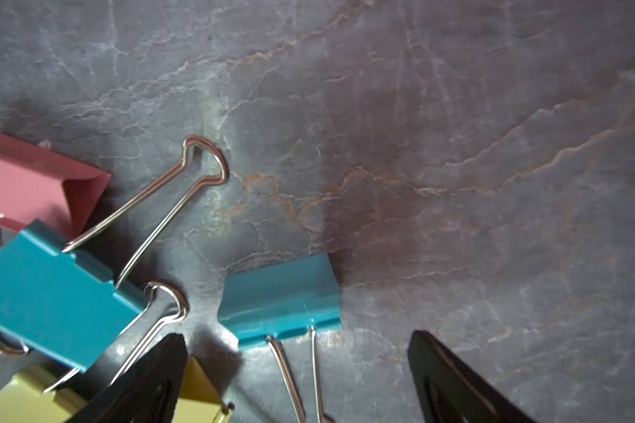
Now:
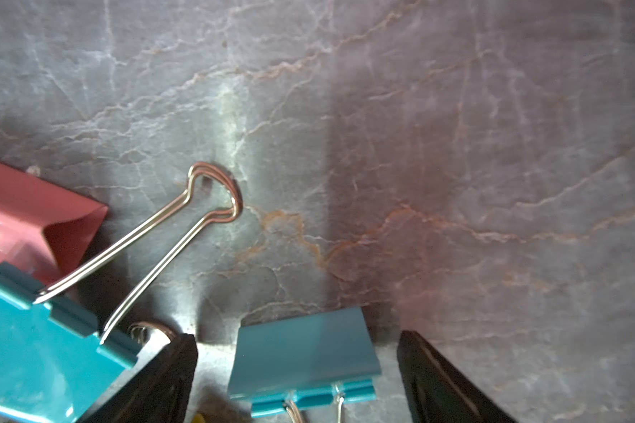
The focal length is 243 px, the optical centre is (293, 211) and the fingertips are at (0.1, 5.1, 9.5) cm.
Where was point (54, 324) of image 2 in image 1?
[79, 270]
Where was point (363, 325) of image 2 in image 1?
[330, 269]
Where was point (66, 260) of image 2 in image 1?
[78, 219]
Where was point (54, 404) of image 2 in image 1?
[79, 341]
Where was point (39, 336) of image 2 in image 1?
[67, 280]
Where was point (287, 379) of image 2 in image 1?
[267, 316]
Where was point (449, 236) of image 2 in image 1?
[395, 191]
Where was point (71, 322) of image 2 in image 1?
[91, 270]
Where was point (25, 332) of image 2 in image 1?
[55, 276]
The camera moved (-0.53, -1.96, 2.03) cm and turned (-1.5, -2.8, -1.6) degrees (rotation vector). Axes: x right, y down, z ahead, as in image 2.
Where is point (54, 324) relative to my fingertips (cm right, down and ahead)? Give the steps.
Same point in image 1: (79, 270)
Lens distortion: small
Without the rotation = (79, 270) rotated by (1.5, 2.8, 1.6) degrees = (99, 256)
Shift in y = 256 - 324 = -68 px
Pixels from centre = 256 - 211 = 45 px
Depth = (focal length * move down - pixels from centre * move ahead) / shift = (243 * (-1.96) - 45 * 2.03) / (-68) = (-476.28 - 91.35) / (-68) = -567.63 / (-68) = 8.3 cm
Right of the camera: about -8.3 cm
Down from the camera: about 3.7 cm
Offset = (right, down, depth) - fingertips = (-8.3, 3.7, 8.3) - (0.1, 5.1, 9.5) = (-8.4, -1.4, -1.2) cm
Would closing now pinch that exact spot? no
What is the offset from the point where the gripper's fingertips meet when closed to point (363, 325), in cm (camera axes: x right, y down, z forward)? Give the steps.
Same point in image 1: (330, 269)
Lens distortion: small
Without the rotation = (330, 269) rotated by (1.5, 2.8, 1.6) degrees = (340, 264)
Shift in y = 264 - 325 = -61 px
Pixels from centre = 264 - 211 = 53 px
Depth = (focal length * move down - pixels from centre * move ahead) / shift = (243 * (-1.96) - 53 * 2.03) / (-61) = (-476.28 - 107.59) / (-61) = -583.87 / (-61) = 9.6 cm
Right of the camera: about 2.8 cm
Down from the camera: about 4.2 cm
Offset = (right, down, depth) - fingertips = (2.8, 4.2, 9.6) - (0.1, 5.1, 9.5) = (2.7, -0.9, 0.1) cm
Would closing now pinch that exact spot? maybe
